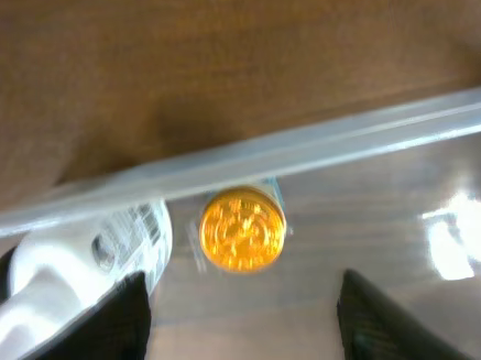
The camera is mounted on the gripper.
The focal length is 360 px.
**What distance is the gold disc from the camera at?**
Roughly 6.5 in

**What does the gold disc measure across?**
Roughly 1.6 in

